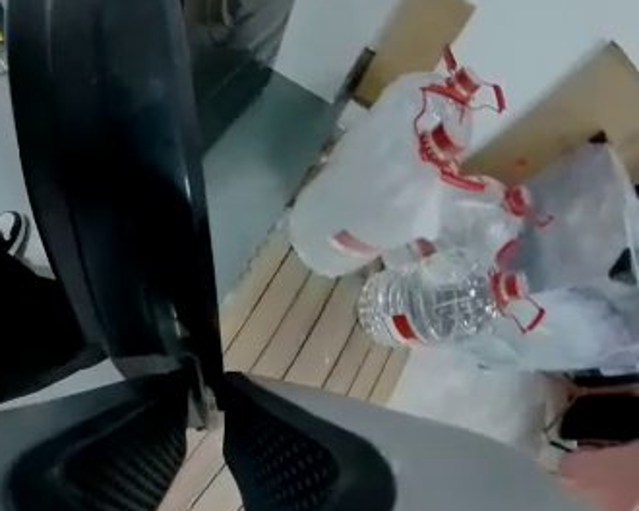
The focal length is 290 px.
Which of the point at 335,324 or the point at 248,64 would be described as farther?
the point at 335,324

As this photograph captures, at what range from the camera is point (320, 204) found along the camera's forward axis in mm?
703

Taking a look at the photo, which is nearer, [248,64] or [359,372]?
[248,64]

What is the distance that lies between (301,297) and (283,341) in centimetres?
13.2

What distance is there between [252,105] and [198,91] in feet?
1.245

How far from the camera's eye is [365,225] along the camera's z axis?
62.0cm

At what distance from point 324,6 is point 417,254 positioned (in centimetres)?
77.2

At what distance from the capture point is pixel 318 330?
33.27 inches

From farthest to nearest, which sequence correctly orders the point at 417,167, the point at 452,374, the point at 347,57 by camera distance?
the point at 452,374 → the point at 347,57 → the point at 417,167

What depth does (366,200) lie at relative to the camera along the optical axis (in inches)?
22.80

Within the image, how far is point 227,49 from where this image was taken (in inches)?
18.11

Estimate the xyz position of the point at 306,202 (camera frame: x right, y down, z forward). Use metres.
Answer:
(-0.029, -0.135, 0.755)

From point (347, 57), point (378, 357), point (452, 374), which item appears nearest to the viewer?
point (347, 57)

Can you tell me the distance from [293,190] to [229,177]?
7.24 inches

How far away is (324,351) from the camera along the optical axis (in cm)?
84.8

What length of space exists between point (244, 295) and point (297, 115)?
0.581 meters

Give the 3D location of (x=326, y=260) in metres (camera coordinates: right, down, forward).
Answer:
(0.018, 0.013, 0.793)

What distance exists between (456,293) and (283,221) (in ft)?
1.533

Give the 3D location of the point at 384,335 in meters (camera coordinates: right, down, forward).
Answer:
(0.197, 0.235, 0.905)

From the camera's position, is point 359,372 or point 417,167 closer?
point 417,167

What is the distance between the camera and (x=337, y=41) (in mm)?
765

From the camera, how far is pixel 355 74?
0.946 metres

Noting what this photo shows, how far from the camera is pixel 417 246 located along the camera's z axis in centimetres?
97.3
